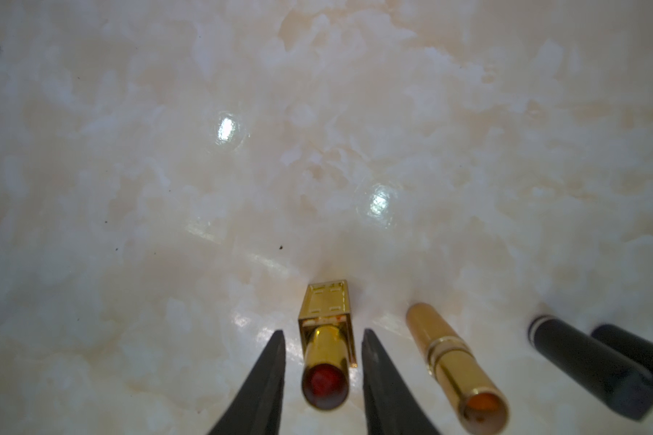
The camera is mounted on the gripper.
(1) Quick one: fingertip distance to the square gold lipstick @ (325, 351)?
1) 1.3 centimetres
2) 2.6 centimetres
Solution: 1) 1.3 centimetres
